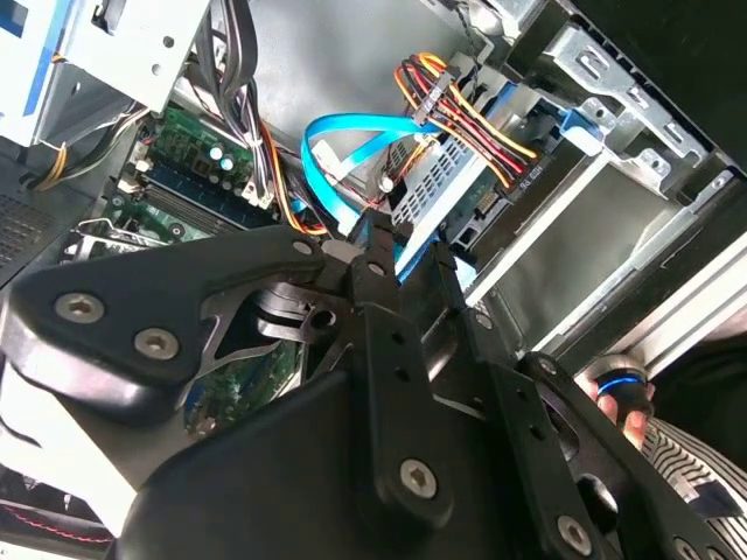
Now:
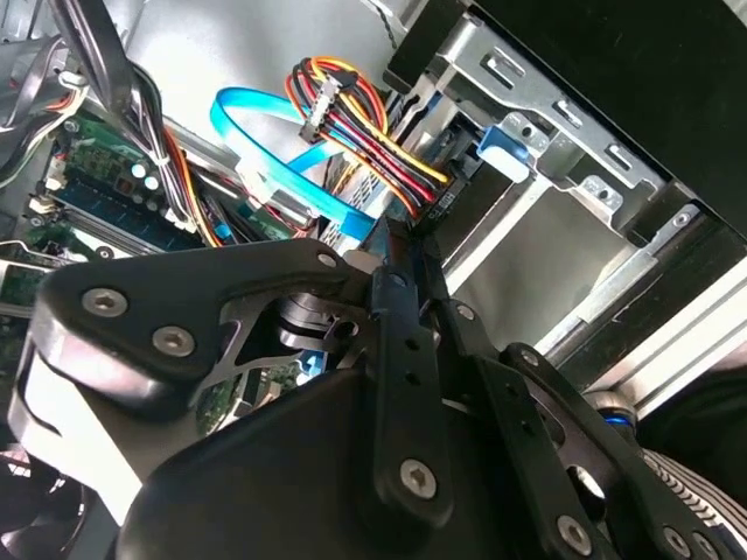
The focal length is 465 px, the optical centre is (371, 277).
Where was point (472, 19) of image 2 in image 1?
[572, 24]
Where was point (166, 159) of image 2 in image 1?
[260, 141]
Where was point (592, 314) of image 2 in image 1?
[642, 263]
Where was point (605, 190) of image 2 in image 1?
[657, 160]
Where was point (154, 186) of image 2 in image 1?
[229, 167]
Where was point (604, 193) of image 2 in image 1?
[656, 162]
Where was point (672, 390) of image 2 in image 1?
[681, 350]
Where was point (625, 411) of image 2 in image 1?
[636, 371]
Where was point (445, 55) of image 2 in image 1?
[549, 53]
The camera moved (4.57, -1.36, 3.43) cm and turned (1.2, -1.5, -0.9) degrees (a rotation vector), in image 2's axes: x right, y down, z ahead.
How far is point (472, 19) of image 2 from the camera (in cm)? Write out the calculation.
Match in image 1: (572, 24)
Lens distortion: small
With the camera's turn undone = (572, 24) rotated by (-1.2, 1.5, 0.9) degrees = (588, 37)
Parallax in x = 588 - 472 = 116 px
Pixels from centre = 588 - 371 = 217 px
Depth = (focal length × move right - pixels from centre × move ahead) / parallax = (465 × 4.57 - 217 × 3.43) / 116 = (2125.05 - 744.31) / 116 = 1380.74 / 116 = 11.9 cm
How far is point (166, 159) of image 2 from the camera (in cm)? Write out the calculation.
Match in image 1: (260, 141)
Lens distortion: small
With the camera's turn undone = (260, 141) rotated by (-1.2, 1.5, 0.9) degrees = (275, 151)
Parallax in x = 275 - 166 = 109 px
Pixels from centre = 275 - 371 = -96 px
Depth = (focal length × move right - pixels from centre × move ahead) / parallax = (465 × 4.57 - (-96) × 3.43) / 109 = (2125.05 - (-329.28)) / 109 = 2454.33 / 109 = 22.5 cm
